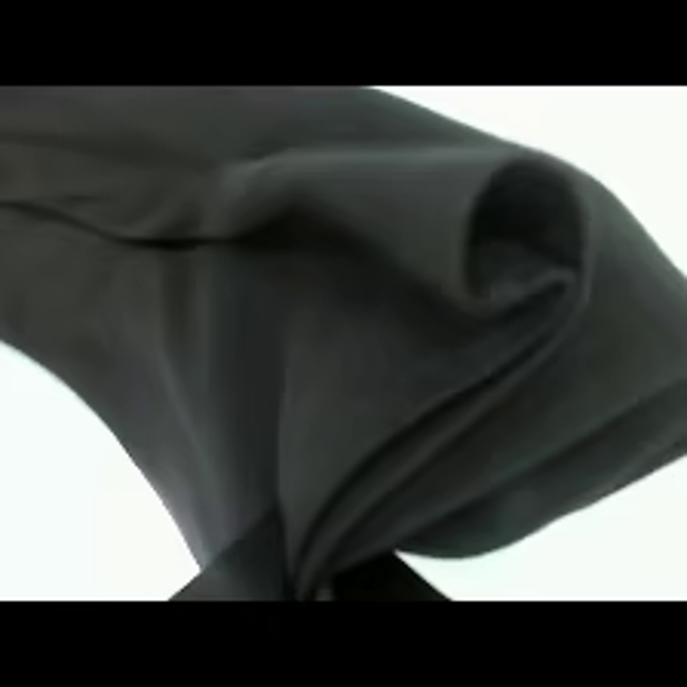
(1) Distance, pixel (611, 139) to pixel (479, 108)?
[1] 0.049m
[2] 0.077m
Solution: 1
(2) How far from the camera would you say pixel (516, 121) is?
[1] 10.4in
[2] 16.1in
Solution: 1
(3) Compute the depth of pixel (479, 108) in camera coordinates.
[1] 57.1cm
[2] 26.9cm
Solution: 2
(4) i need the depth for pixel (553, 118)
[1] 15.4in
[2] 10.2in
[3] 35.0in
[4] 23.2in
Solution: 2
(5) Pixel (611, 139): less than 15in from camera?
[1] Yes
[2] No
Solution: 1
